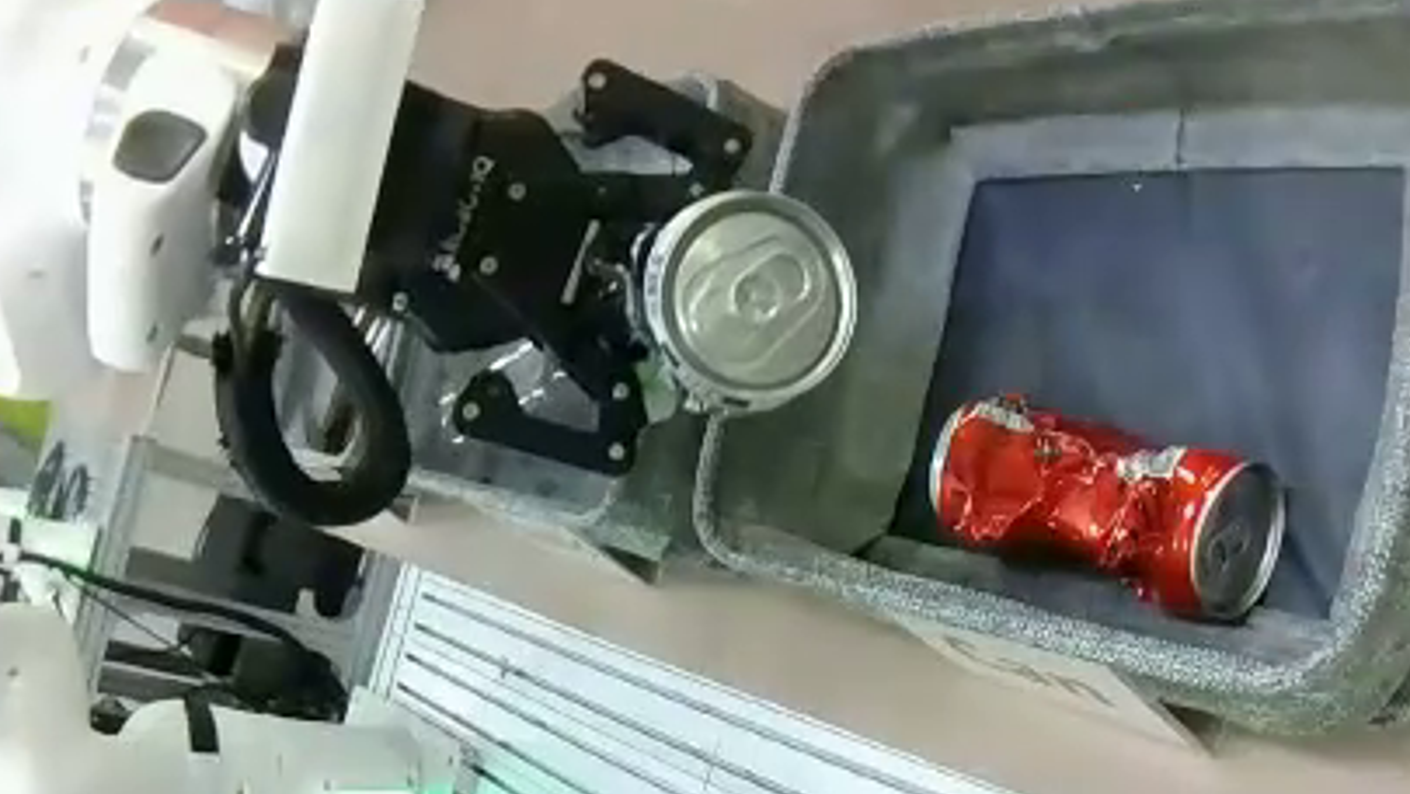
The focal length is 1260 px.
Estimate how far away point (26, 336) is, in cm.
39.6
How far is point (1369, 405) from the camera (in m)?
0.365
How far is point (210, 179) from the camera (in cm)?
33.9
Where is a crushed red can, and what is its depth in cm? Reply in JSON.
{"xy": [1185, 524], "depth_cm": 36.7}
